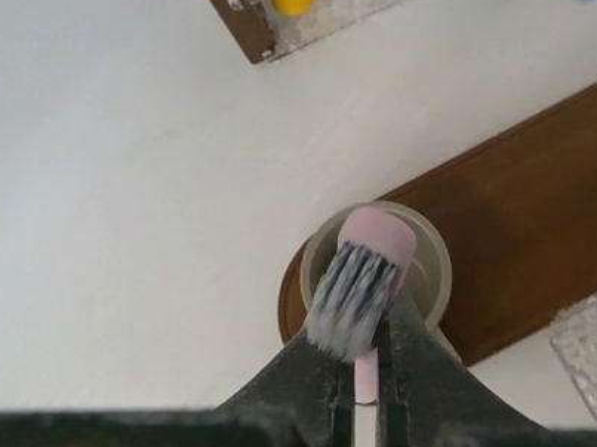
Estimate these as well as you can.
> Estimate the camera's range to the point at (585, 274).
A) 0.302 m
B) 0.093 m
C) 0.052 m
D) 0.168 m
A
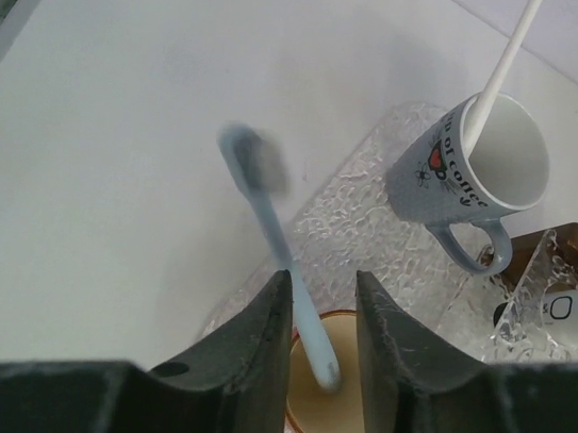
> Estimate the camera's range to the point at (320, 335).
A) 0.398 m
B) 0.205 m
B
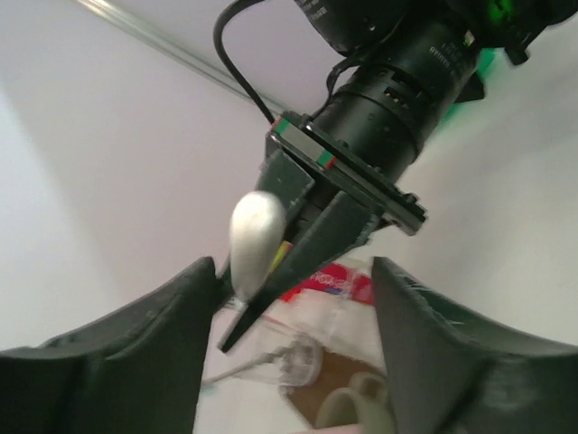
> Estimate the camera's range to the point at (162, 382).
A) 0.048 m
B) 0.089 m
B
